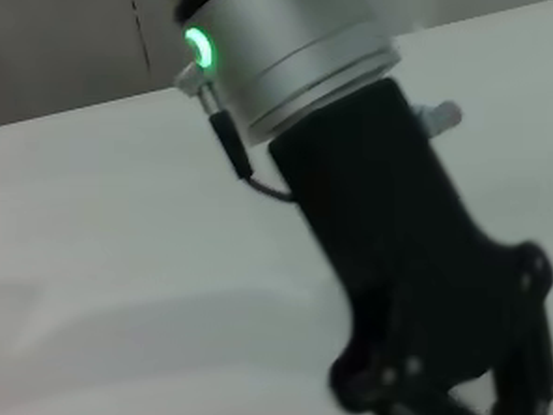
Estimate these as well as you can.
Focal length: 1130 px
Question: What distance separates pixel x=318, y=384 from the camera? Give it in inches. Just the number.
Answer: 18.7

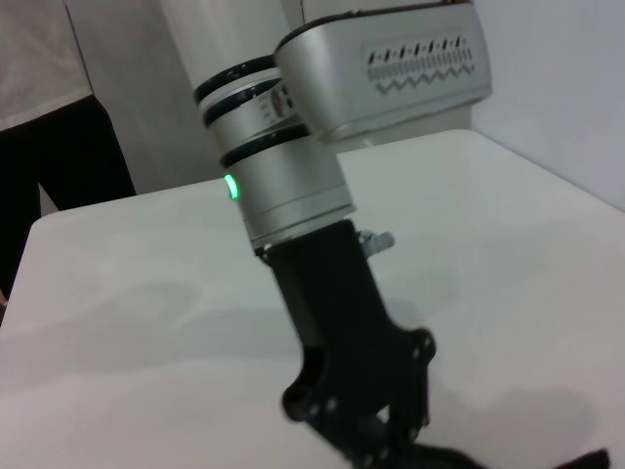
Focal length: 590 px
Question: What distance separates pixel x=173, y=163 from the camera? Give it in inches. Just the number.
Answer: 73.2

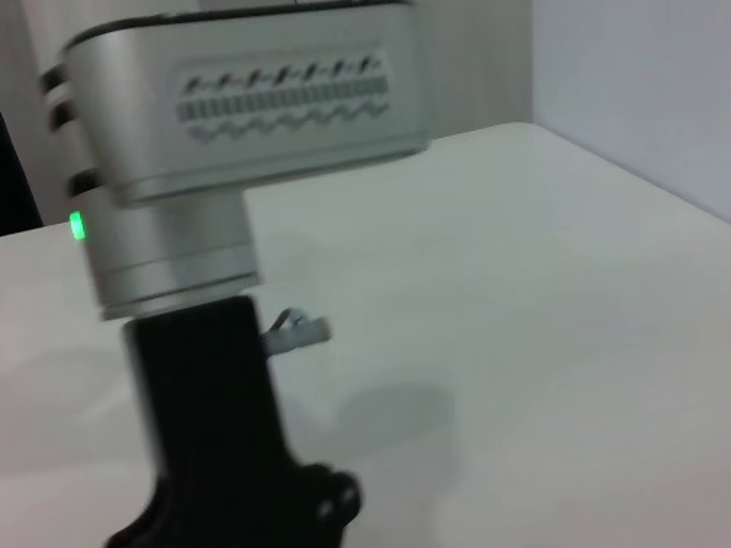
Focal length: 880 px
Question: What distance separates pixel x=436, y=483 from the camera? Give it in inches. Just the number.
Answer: 16.9

